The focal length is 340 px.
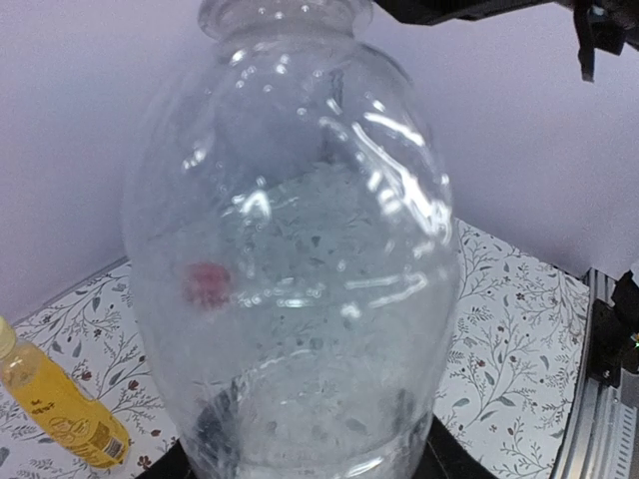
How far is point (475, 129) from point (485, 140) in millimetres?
31

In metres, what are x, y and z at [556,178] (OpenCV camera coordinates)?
(0.488, -0.116, 0.567)

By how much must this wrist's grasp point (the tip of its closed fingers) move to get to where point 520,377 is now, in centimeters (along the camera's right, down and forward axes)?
(28.6, 14.8, 29.6)

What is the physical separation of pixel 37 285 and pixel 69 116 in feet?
0.927

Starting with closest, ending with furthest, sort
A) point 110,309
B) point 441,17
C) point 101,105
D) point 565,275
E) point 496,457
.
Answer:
point 441,17
point 496,457
point 101,105
point 110,309
point 565,275

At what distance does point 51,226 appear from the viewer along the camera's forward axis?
42.5 cm

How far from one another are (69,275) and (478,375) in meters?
0.660

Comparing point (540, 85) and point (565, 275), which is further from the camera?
point (565, 275)

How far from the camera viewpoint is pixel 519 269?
1.883 ft

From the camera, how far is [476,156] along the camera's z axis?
669mm

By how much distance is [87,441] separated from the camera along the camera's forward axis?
0.751 feet

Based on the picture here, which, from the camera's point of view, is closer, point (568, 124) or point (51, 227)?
point (51, 227)

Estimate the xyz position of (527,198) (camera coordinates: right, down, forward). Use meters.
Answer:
(0.451, -0.079, 0.629)

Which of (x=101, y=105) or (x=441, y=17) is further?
(x=101, y=105)

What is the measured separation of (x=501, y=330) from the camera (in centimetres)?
45.9

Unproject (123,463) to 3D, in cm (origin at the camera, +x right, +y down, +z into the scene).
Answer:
(-21.4, 25.3, 27.6)

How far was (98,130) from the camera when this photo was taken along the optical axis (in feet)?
1.415

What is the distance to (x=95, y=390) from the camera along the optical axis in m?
0.341

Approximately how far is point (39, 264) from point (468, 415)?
664 mm

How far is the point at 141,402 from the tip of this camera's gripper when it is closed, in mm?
361

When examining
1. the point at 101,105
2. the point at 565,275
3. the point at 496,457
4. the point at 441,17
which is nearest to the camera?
the point at 441,17

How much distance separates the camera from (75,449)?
22.4 centimetres

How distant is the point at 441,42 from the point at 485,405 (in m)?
0.667

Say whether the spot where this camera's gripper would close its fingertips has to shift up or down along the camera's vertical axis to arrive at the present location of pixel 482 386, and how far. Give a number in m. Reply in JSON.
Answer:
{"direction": "down", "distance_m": 0.149}

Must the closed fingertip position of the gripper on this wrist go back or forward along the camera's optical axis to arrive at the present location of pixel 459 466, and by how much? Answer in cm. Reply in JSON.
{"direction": "back", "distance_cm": 3.9}

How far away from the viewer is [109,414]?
279 mm

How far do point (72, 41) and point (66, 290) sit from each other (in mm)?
397
